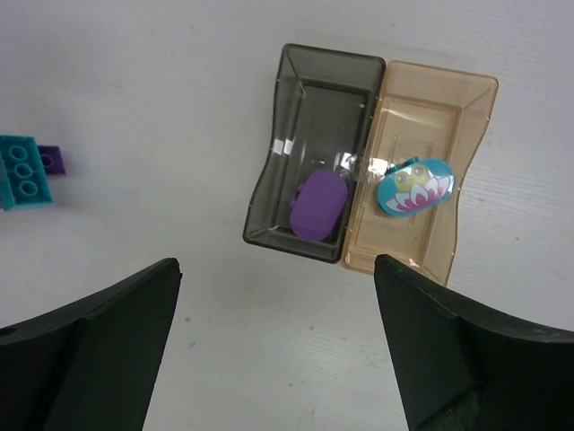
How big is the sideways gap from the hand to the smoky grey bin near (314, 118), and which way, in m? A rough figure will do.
0.03 metres to the right
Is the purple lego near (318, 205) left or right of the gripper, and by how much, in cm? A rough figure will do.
3 centimetres to the right
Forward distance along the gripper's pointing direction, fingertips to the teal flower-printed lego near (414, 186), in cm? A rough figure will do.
about 12 centimetres
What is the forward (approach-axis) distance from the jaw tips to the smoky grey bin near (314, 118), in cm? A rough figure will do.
about 20 centimetres
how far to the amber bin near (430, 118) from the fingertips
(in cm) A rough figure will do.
about 24 centimetres
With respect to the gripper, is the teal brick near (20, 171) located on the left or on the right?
left
